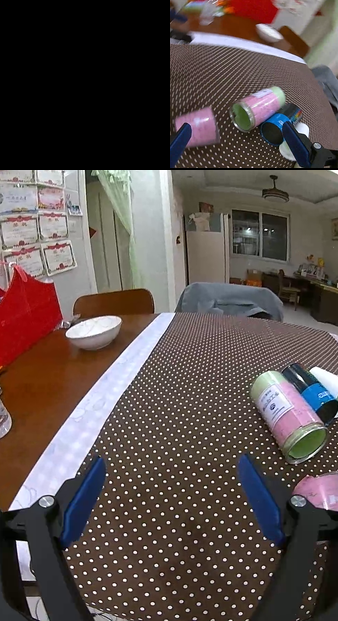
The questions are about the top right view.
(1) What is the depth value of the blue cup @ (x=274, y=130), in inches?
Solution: 8.7 in
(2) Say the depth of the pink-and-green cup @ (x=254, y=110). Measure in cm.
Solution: 20.8 cm
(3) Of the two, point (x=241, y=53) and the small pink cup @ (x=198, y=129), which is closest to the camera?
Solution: the small pink cup @ (x=198, y=129)
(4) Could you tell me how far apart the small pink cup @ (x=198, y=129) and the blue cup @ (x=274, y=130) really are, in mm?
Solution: 153 mm
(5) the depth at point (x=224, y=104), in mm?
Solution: 256 mm
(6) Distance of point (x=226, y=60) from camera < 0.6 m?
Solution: yep
